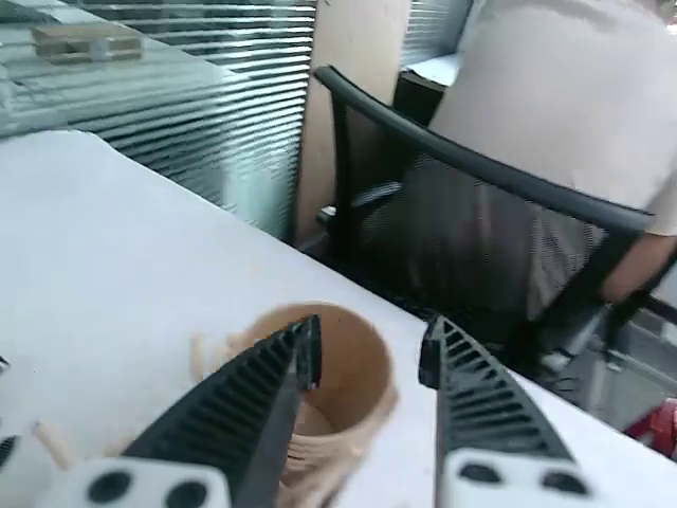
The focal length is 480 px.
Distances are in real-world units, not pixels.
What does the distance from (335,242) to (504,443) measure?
81.8cm

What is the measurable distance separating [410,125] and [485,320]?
0.342 m

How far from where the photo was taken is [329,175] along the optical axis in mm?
1304

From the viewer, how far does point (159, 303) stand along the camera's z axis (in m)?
0.481

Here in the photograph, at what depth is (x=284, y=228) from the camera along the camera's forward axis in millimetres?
1423

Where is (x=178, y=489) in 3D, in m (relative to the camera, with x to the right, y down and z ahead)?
(-0.023, 0.037, 0.073)

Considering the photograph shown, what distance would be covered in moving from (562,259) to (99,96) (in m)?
0.783

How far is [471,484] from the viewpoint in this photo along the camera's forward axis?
74 millimetres

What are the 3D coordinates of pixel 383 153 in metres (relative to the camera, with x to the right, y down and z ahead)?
(0.074, -0.138, 0.704)

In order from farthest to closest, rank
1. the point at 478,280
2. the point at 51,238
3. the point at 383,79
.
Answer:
1. the point at 383,79
2. the point at 478,280
3. the point at 51,238

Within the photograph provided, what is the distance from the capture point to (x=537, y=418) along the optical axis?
0.089 metres

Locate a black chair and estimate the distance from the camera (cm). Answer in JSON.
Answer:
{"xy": [476, 170], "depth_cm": 56.6}

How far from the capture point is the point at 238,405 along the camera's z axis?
3.76 inches

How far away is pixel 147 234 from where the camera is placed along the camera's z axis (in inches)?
22.31

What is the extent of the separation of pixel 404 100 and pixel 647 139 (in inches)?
41.18

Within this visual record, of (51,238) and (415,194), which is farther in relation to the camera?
(415,194)

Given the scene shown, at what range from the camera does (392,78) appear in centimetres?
152.1

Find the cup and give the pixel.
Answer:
[349, 395]

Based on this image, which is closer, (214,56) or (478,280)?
(478,280)
